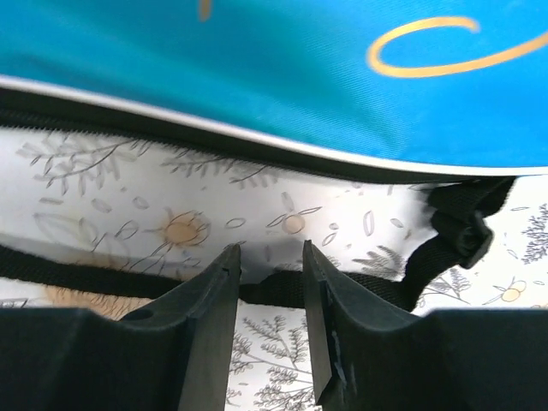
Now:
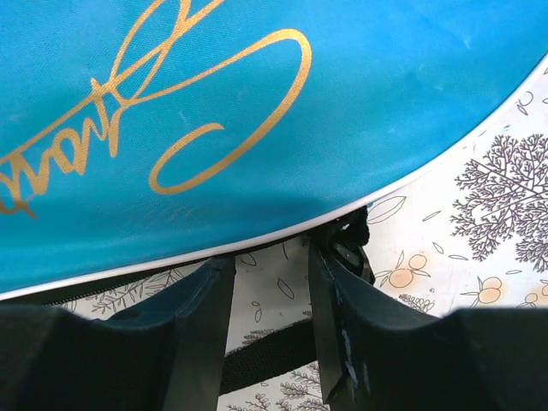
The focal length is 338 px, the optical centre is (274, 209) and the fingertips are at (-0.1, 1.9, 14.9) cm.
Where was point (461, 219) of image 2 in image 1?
[537, 222]
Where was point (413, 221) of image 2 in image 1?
[505, 207]
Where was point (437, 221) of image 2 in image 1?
[520, 215]
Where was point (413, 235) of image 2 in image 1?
[498, 220]
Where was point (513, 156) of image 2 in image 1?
out of view
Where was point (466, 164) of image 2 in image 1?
out of view
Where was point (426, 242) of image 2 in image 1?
[501, 231]
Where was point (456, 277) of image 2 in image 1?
[499, 270]
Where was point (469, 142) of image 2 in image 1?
out of view
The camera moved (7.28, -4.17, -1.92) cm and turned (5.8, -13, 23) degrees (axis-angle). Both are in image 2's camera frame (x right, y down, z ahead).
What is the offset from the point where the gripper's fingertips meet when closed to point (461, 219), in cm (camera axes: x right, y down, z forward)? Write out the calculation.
Same point in image 1: (537, 222)
Lens distortion: small
Corrected for the turn = (537, 222) rotated by (-5.8, 13, -23) degrees = (671, 116)
Parallax in x = 671 - 461 = 210 px
Pixels from centre = 671 - 274 = 397 px
Depth = (focal length * move right - pixels from centre * move ahead) / parallax = (338 * 7.28 - 397 * (-1.92)) / 210 = (2460.64 - (-762.24)) / 210 = 3222.88 / 210 = 15.3 cm
Right of the camera = (x - centre x) * depth / focal length = (461 - 274) * 15.3 / 338 = 8.5 cm
Down from the camera = (y - centre y) * depth / focal length = (219 - 209) * 15.3 / 338 = 0.5 cm
From the fingertips = (right, down, depth) - fingertips = (8.5, 0.5, 15.3) - (-0.1, 1.9, 14.9) = (8.6, -1.4, 0.4) cm
If I closed now, would that point be between the fingertips? no
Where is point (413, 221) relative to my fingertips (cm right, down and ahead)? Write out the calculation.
Same point in image 1: (505, 207)
Lens distortion: small
Corrected for the turn = (505, 207) rotated by (-5.8, 13, -23) degrees = (618, 118)
Parallax in x = 618 - 413 = 205 px
Pixels from centre = 618 - 274 = 344 px
Depth = (focal length * move right - pixels from centre * move ahead) / parallax = (338 * 7.28 - 344 * (-1.92)) / 205 = (2460.64 - (-660.48)) / 205 = 3121.12 / 205 = 15.2 cm
Right of the camera = (x - centre x) * depth / focal length = (413 - 274) * 15.2 / 338 = 6.3 cm
Down from the camera = (y - centre y) * depth / focal length = (221 - 209) * 15.2 / 338 = 0.5 cm
From the fingertips = (right, down, depth) - fingertips = (6.3, 0.5, 15.2) - (-0.1, 1.9, 14.9) = (6.4, -1.4, 0.3) cm
If I closed now, would that point be between the fingertips? no
